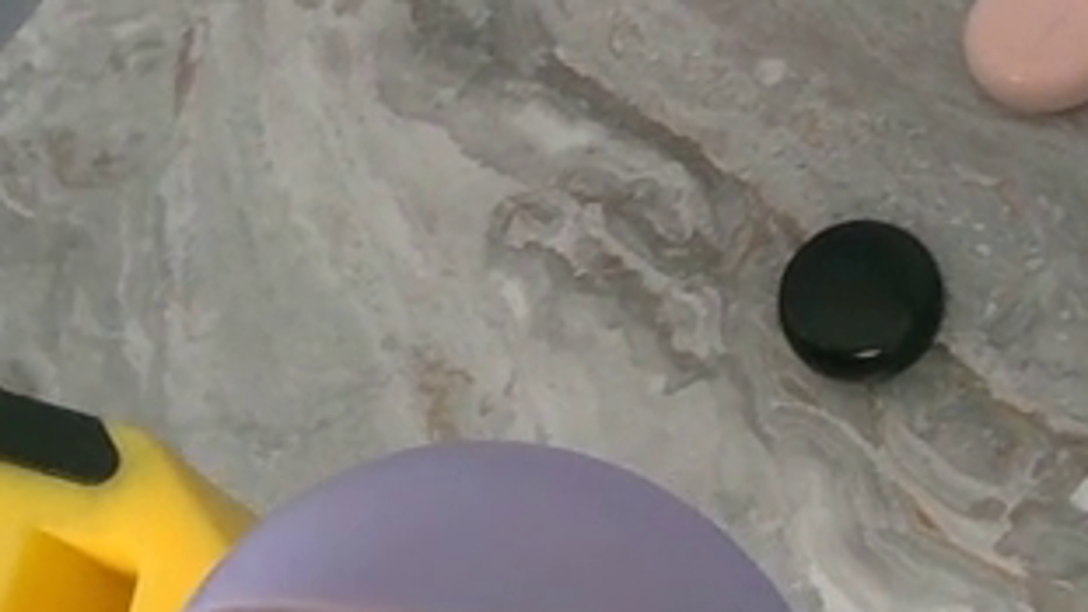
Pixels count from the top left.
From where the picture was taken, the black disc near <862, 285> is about 39.6cm away.
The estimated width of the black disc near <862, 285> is 4.7cm.
